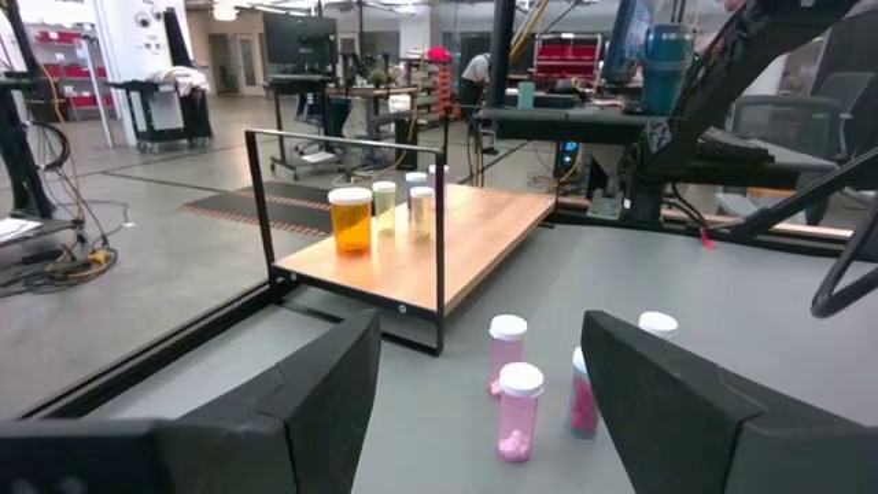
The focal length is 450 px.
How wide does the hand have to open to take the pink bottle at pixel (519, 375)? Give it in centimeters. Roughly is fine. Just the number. 2
